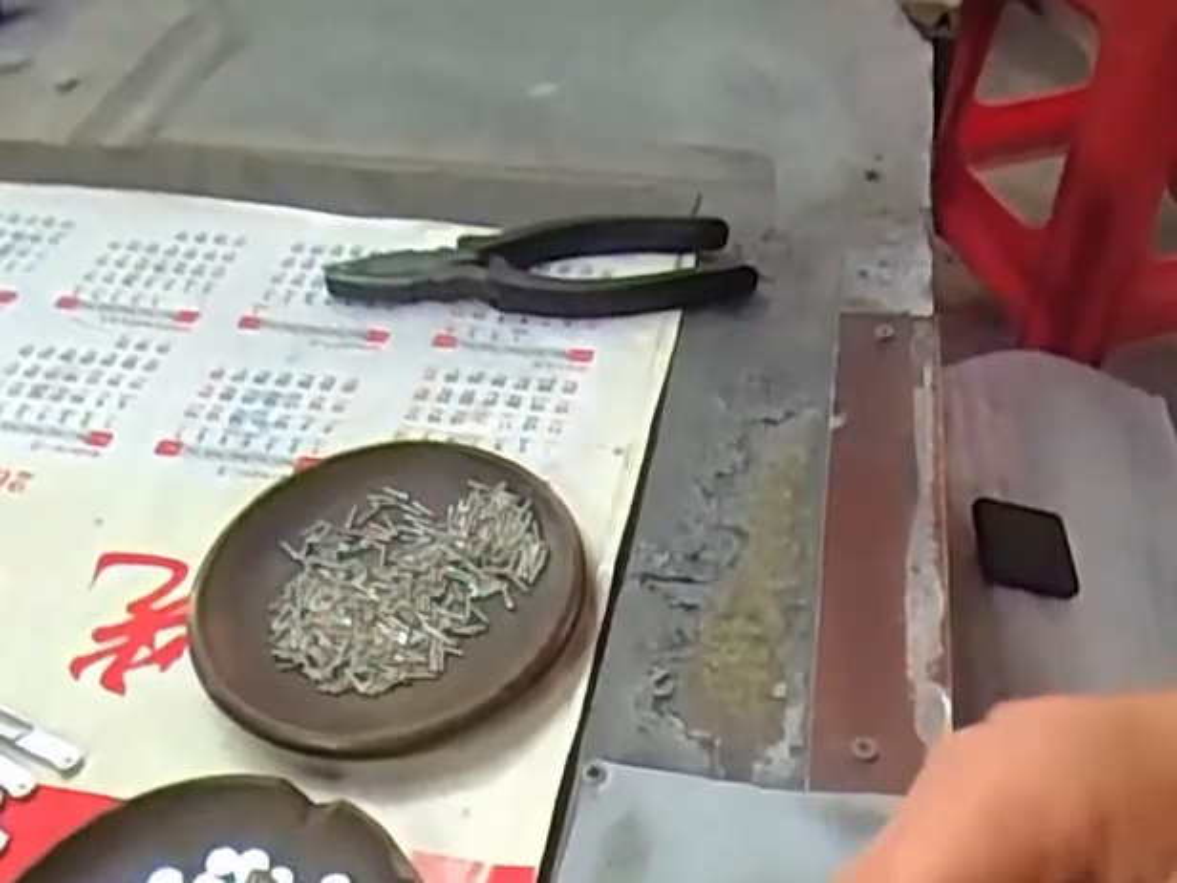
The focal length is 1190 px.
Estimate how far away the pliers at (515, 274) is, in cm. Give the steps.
Edge pixels: (326, 269), (755, 269)
Actual span across the line of sight ~ 17.0 cm
Apparent span = 755 - 326 = 429 px
Depth = focal length * actual span / apparent span = 1190 * 17.0 / 429 = 47.2 cm
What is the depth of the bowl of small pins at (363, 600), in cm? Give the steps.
Edge pixels: (191, 593), (586, 593)
Actual span across the line of sight ~ 12.0 cm
Apparent span = 586 - 191 = 395 px
Depth = focal length * actual span / apparent span = 1190 * 12.0 / 395 = 36.2 cm
